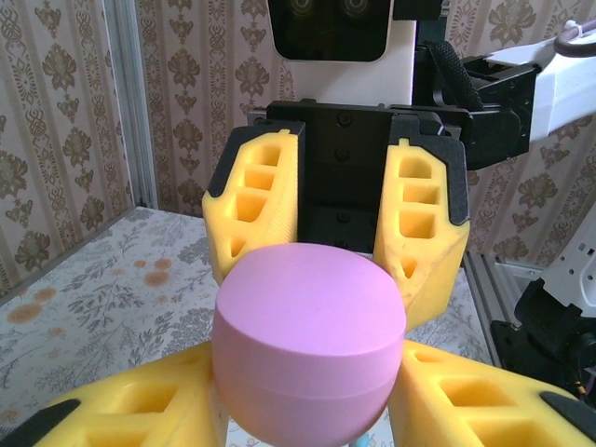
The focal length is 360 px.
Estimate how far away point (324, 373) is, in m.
0.06
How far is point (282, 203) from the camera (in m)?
0.12
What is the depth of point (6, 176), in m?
0.54
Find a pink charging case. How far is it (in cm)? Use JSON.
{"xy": [309, 320], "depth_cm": 6.4}
